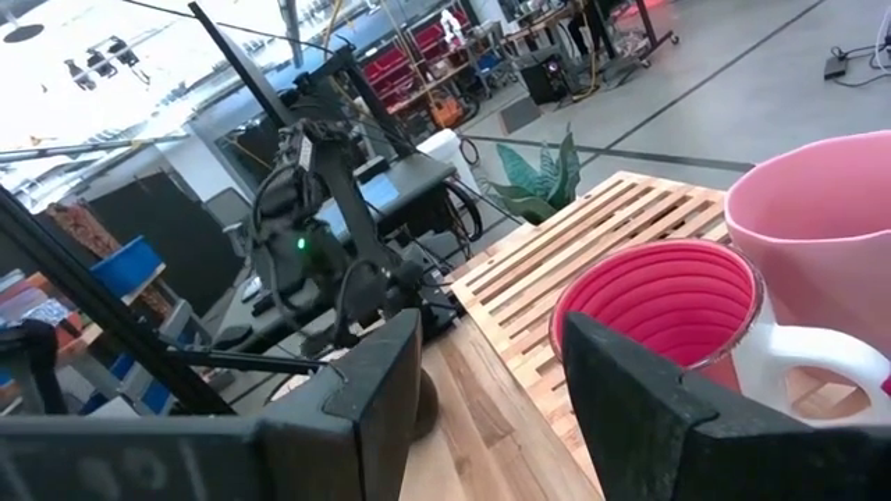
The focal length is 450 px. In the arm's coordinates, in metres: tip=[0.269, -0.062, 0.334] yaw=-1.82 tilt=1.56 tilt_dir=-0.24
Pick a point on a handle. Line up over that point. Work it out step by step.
Handle: pixel (802, 347)
Spot straight below the gripper: below the picture
Offset right in the picture ~ 0.080 m
Offset up in the picture ~ 0.033 m
Picture right, in the arm's axes = (cos(yaw), sin(yaw)) = (cos(-1.82), sin(-1.82)) = (-0.247, -0.969)
Picture up, in the arm's axes = (-sin(yaw), cos(yaw)) = (0.969, -0.247)
Move = offset right * picture right + offset up * picture up = 0.080 * (-0.247, -0.969) + 0.033 * (0.969, -0.247) = (0.012, -0.086) m
Target = tip + move = (0.269, -0.062) + (0.012, -0.086) = (0.281, -0.148) m
Length of the move = sqrt(0.012**2 + (-0.086)**2) = 0.087 m
Already lined up (within 0.02 m)? 0.087 >= 0.02, so no
